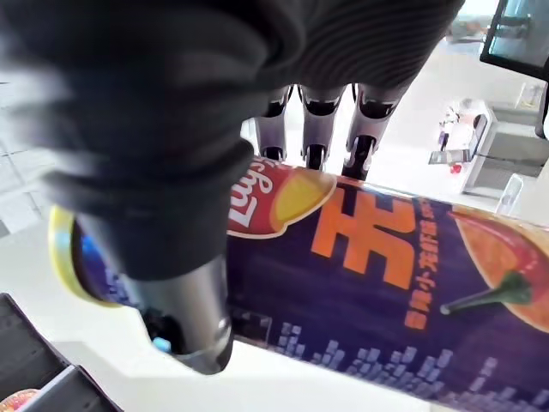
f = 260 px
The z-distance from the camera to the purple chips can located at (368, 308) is 0.087m.
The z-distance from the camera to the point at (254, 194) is 0.100m.
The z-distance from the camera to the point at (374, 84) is 0.082m.
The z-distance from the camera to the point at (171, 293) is 0.067m.
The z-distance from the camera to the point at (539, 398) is 0.083m.
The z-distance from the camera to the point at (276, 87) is 0.070m.
